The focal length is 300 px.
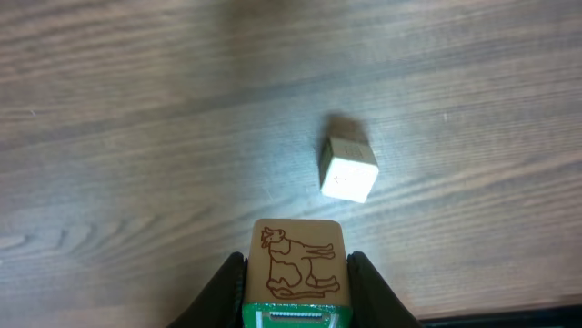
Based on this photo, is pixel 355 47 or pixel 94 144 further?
pixel 94 144

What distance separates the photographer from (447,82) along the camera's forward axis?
0.186 metres

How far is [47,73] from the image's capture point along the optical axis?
0.188 m

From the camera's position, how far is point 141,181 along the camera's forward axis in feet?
0.771

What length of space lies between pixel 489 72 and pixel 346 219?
147 millimetres

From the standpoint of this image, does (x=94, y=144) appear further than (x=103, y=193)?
No

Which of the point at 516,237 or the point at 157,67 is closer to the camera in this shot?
the point at 157,67

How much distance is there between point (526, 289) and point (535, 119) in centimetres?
20.3

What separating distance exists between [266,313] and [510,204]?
0.245 meters

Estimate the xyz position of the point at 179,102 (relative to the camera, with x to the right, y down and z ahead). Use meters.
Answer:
(-0.075, -0.042, 0.197)

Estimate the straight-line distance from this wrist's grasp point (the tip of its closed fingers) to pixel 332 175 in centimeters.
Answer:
10.2

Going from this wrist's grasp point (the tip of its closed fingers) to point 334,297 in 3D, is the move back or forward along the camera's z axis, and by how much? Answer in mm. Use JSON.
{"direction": "back", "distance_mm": 19}

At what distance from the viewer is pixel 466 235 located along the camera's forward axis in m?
0.260

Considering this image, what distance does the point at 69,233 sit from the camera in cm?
26.9

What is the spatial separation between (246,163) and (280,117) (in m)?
0.046

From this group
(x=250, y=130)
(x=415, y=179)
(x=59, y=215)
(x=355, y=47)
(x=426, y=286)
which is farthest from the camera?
(x=426, y=286)

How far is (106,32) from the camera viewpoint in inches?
6.84

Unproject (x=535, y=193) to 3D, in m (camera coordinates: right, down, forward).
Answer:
(0.193, 0.023, 0.232)

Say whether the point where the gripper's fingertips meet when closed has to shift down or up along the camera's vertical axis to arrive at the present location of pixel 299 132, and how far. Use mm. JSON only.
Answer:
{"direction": "up", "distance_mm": 56}

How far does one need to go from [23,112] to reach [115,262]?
0.161m

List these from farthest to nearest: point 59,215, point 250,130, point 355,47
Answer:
point 59,215 → point 250,130 → point 355,47

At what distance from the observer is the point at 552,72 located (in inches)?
7.12

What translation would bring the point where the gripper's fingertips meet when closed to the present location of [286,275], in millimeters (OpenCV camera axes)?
(-1, -3, -14)

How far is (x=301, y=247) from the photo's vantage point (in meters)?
0.089

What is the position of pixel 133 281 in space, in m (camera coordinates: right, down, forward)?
(-0.168, 0.123, 0.308)

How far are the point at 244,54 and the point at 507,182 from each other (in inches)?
8.60

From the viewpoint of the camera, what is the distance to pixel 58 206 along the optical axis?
251 millimetres
